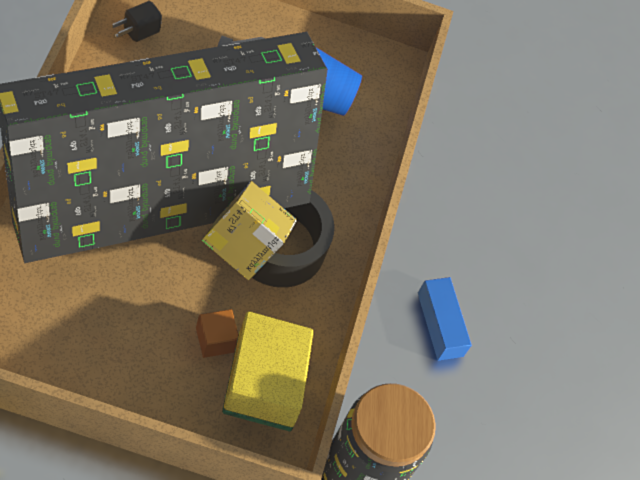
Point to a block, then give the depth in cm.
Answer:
(444, 318), 133.0 cm

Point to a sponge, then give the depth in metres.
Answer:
(268,372), 1.197 metres

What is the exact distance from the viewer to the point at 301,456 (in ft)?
4.119

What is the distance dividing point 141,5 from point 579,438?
678mm

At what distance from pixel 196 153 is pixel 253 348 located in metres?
0.193

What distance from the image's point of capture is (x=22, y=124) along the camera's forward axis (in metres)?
1.106

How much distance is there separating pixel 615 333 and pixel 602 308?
0.032m

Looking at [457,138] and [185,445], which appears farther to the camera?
[457,138]

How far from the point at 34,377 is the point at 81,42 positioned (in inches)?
16.20

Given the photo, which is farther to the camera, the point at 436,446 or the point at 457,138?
the point at 457,138

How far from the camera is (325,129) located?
4.761 feet

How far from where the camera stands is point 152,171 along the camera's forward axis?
1209 millimetres

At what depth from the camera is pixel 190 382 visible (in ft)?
4.169

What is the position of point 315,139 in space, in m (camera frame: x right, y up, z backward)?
(-0.004, 0.099, -1.260)

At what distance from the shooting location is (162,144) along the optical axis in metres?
1.187

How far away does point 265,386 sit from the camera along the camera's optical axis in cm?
118.3

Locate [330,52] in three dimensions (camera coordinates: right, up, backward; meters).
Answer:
(0.012, 0.222, -1.506)

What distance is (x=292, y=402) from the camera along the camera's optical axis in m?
1.178

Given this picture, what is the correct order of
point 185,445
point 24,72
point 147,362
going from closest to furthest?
1. point 185,445
2. point 147,362
3. point 24,72
